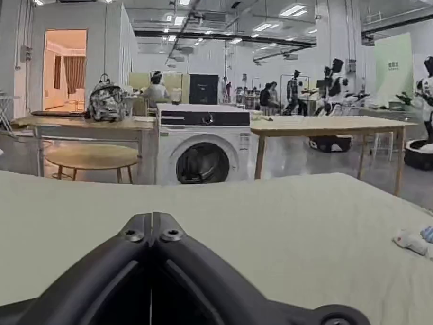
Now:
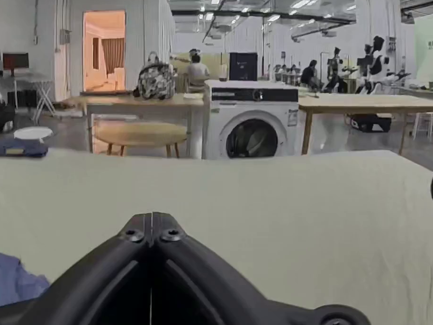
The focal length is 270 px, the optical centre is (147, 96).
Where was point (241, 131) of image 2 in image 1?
[194, 154]
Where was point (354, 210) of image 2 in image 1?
[300, 238]
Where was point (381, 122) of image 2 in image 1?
[340, 142]
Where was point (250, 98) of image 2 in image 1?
[200, 122]
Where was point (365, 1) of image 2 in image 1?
[326, 25]
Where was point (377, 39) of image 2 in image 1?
[337, 61]
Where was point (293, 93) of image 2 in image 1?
[245, 117]
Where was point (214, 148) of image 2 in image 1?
[164, 173]
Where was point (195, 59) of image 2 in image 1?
[155, 80]
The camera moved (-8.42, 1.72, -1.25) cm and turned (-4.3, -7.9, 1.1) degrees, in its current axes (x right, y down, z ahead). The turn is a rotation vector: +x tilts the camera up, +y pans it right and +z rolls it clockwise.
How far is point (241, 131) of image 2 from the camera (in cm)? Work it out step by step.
Match in image 1: (194, 154)
Lens distortion: small
Without the rotation = (194, 154) rotated by (4.3, 7.9, -1.1) degrees = (234, 133)
Parallax in x = 234 - 241 = -7 px, too small to triangulate
Depth: about 168.0 cm
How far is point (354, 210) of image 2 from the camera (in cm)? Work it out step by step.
Match in image 1: (300, 238)
Lens distortion: too large to triangulate
Depth: about 60.7 cm
